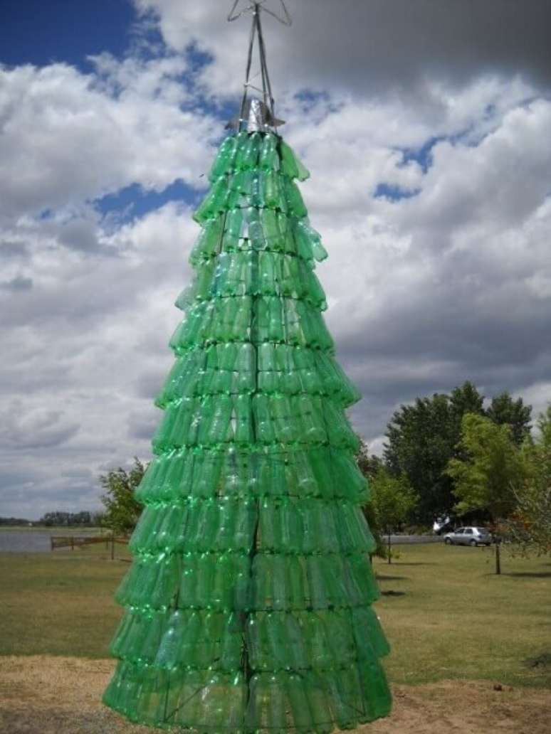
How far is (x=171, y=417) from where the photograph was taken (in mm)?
6492

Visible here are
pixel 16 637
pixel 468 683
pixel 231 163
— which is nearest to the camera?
pixel 231 163

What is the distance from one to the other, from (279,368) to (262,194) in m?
1.53

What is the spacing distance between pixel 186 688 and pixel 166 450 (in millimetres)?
1735

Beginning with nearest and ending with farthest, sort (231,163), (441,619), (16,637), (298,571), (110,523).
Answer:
1. (298,571)
2. (231,163)
3. (16,637)
4. (441,619)
5. (110,523)

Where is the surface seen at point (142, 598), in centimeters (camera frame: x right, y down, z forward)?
(-98, 172, 621)

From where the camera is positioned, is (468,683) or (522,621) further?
(522,621)

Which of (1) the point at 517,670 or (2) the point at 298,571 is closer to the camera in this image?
(2) the point at 298,571

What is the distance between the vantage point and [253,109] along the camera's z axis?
735cm

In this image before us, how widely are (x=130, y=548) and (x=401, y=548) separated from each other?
49800 mm

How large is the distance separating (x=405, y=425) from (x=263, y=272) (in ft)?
227

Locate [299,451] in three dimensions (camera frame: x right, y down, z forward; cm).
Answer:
(18, 63, 621)

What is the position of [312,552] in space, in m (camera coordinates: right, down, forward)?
(0.26, 1.33, 5.98)

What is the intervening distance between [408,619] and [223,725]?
1497 centimetres

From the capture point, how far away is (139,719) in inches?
239

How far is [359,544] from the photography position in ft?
20.7

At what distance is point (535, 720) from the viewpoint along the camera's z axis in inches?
411

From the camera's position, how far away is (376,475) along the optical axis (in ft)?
147

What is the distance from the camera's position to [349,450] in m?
6.56

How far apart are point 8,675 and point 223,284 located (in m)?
9.08

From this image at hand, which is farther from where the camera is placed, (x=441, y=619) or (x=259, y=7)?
(x=441, y=619)

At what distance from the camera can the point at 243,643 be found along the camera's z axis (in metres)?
5.95

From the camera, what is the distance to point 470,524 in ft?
229
